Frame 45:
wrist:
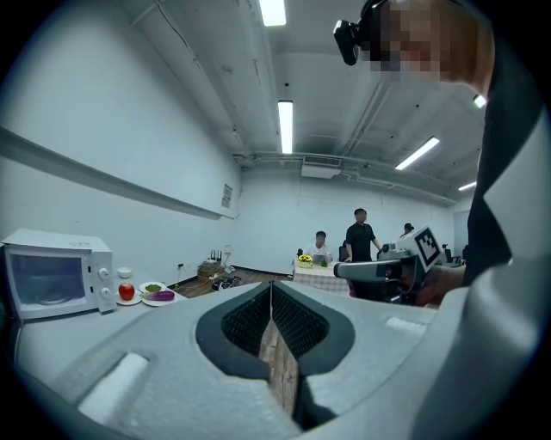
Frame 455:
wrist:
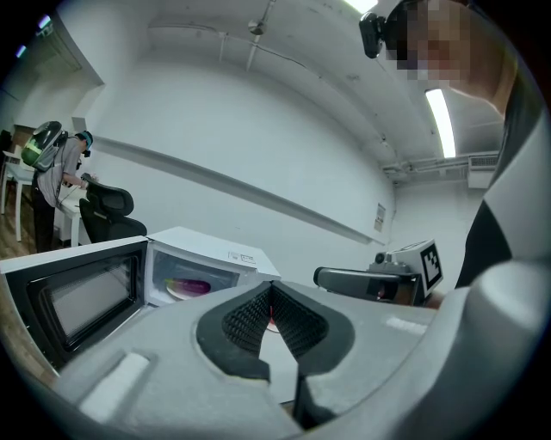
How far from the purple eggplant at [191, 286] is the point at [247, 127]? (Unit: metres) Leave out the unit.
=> 1.55
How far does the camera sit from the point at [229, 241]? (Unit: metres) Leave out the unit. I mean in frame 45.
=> 3.46
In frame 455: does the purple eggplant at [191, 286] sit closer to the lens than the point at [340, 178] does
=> yes
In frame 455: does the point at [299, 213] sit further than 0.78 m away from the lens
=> yes
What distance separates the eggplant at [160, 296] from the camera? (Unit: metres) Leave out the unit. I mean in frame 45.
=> 0.45
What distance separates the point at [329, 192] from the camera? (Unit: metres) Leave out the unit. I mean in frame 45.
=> 3.51
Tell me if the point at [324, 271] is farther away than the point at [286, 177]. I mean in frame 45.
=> no
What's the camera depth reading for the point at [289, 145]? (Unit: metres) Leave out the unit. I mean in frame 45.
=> 2.27
